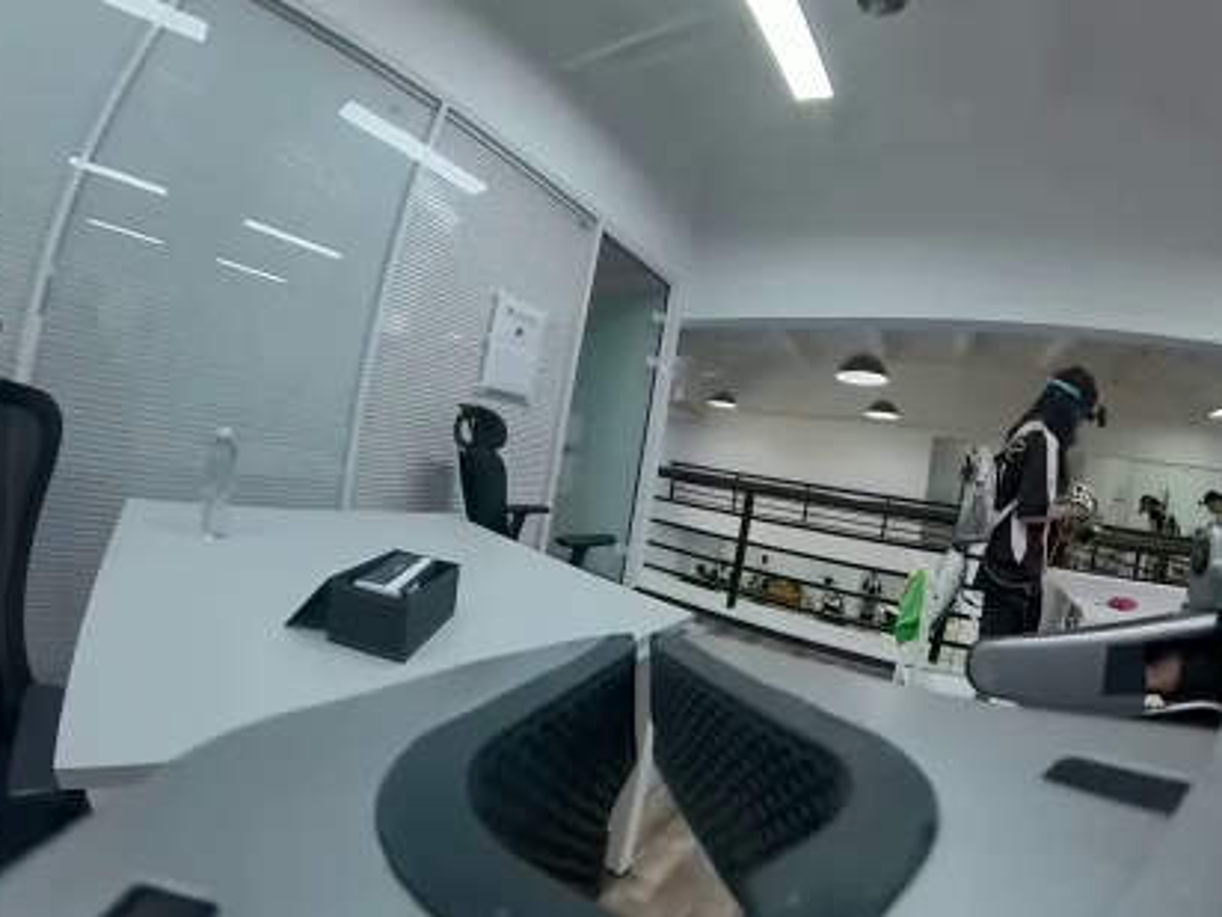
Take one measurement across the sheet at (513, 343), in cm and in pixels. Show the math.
True span ≈ 45.5 cm
Endpoints: (505, 395), (521, 301)
Span in pixels = √((521 − 505)² + (395 − 301)²) = 95 px
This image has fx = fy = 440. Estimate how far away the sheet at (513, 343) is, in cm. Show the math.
Depth = focal length × true span ÷ span in pixels = 440 × 45.5 ÷ 95 = 210.7 cm
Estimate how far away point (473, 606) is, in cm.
75.9
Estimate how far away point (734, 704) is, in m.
0.076
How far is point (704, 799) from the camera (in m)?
0.076
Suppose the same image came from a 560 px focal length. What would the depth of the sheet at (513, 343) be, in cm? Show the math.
Depth = focal length × true span ÷ span in pixels = 560 × 45.5 ÷ 95 = 268.2 cm
